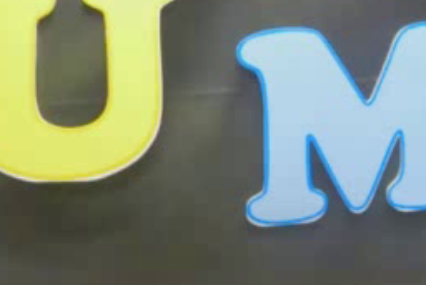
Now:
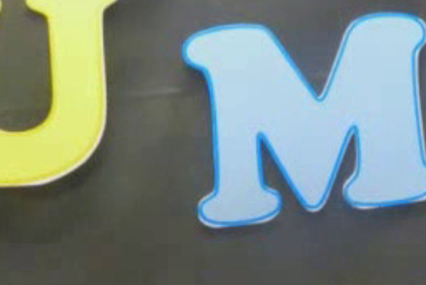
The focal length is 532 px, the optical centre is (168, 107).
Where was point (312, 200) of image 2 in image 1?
[356, 202]
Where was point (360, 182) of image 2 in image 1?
[403, 185]
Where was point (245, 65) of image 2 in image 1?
[297, 68]
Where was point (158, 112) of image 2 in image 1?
[211, 111]
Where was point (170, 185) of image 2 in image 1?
[220, 184]
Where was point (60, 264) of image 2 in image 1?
[106, 260]
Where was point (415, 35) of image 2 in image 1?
out of view
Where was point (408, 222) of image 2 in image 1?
out of view
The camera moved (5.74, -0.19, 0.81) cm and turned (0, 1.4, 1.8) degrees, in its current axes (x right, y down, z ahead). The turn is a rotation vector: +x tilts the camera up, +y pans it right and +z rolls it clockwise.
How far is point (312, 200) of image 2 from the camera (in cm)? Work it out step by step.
In image 1: (356, 202)
Lens distortion: too large to triangulate
Depth by eye ≈ 74.9 cm
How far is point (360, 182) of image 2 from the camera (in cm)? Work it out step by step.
In image 1: (403, 185)
Lens distortion: too large to triangulate
Depth by eye ≈ 74.7 cm
